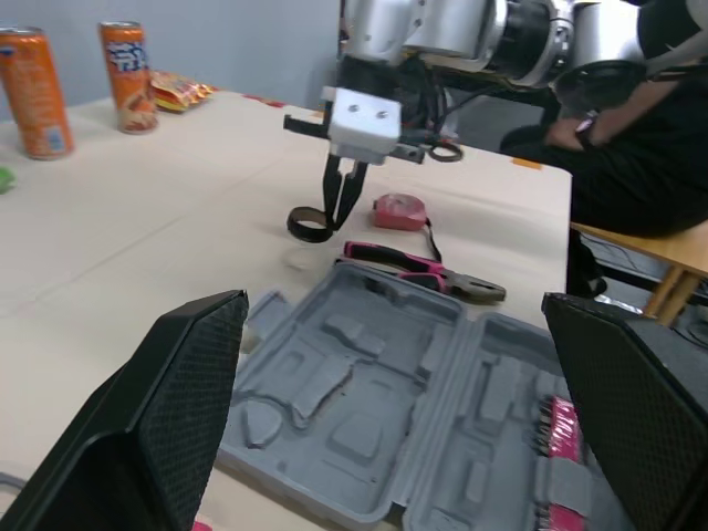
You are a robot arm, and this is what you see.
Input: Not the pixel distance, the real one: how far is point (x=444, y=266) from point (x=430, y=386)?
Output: A straight line from point (x=444, y=266) to point (x=430, y=386) would be 148mm long.
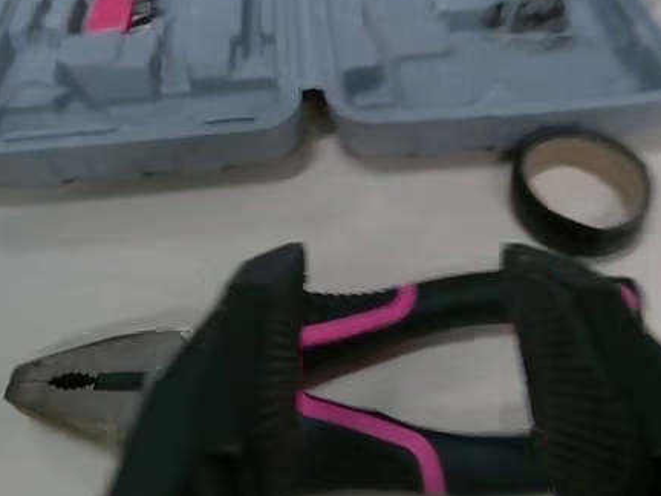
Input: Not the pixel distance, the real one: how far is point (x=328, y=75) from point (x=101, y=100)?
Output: A straight line from point (x=328, y=75) to point (x=101, y=100) would be 84mm long.
